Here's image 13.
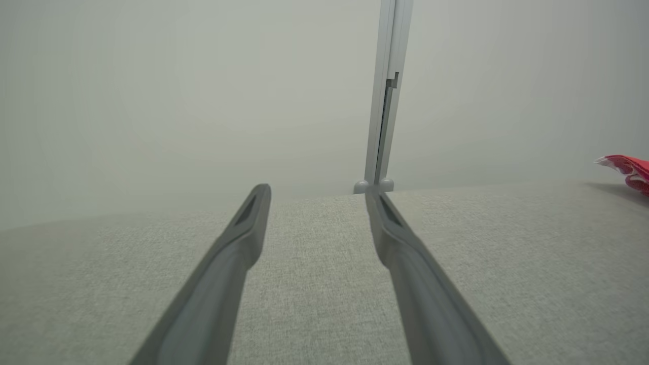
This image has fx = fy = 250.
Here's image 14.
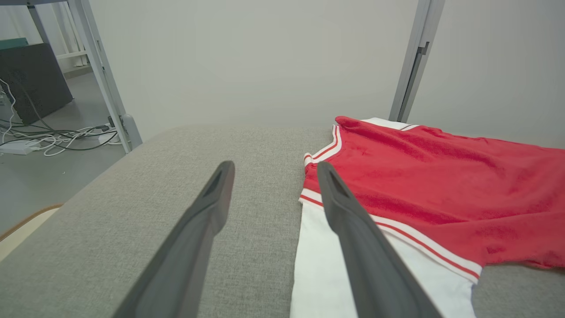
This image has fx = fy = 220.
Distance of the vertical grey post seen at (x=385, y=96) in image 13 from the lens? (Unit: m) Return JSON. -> {"result_m": 0.569}
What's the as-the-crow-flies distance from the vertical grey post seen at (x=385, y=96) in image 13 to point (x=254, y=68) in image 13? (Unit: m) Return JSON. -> {"result_m": 0.293}
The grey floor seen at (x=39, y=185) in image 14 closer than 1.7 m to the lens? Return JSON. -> {"result": true}
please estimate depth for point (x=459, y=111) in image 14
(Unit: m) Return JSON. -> {"result_m": 0.663}
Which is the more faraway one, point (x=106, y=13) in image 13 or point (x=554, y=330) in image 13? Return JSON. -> {"result": "point (x=106, y=13) in image 13"}
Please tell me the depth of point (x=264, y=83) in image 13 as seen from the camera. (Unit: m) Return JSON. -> {"result_m": 0.503}
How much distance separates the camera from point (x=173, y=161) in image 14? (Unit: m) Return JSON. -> {"result_m": 0.333}
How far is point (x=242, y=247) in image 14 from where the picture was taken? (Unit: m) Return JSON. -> {"result_m": 0.203}
